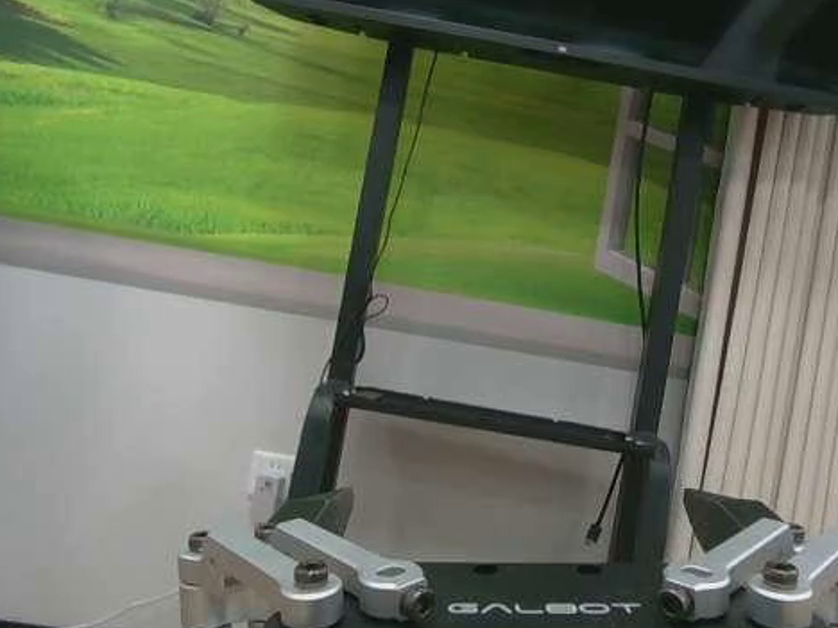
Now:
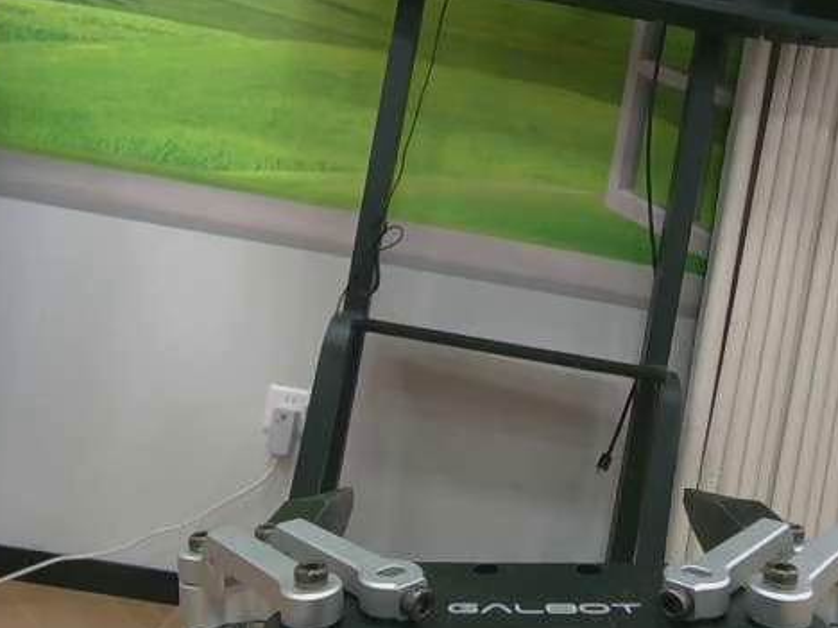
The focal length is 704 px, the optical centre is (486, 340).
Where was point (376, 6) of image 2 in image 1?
[362, 68]
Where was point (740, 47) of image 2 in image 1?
[727, 111]
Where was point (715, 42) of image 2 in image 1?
[702, 106]
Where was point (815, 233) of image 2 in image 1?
[806, 297]
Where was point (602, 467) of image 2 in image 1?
[591, 539]
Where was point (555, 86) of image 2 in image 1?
[543, 148]
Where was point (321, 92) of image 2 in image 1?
[307, 154]
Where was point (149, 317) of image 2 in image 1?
[132, 382]
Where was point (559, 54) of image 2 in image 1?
[547, 115]
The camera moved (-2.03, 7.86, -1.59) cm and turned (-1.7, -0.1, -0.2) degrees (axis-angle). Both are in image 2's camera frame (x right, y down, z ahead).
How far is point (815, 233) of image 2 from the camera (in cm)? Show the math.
In image 1: (806, 297)
Lens distortion: small
With the camera's turn undone = (806, 297) rotated by (1.7, 0.1, 0.2) degrees = (808, 277)
Shift in y = 277 - 233 = 44 px
Pixels from centre = 277 - 340 = -63 px
Depth = (focal length * move down - pixels from centre * move ahead) / shift = (704 * 7.86 - (-63) * (-1.59)) / 44 = (5533.44 - 100.17) / 44 = 5433.27 / 44 = 123.5 cm
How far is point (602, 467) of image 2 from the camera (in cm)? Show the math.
In image 1: (591, 539)
Lens distortion: small
With the camera's turn undone = (591, 539) rotated by (1.7, 0.1, 0.2) degrees = (591, 517)
Shift in y = 517 - 467 = 50 px
Pixels from centre = 517 - 340 = 177 px
Depth = (focal length * move down - pixels from centre * move ahead) / shift = (704 * 7.86 - 177 * (-1.59)) / 50 = (5533.44 - (-281.43)) / 50 = 5814.87 / 50 = 116.3 cm
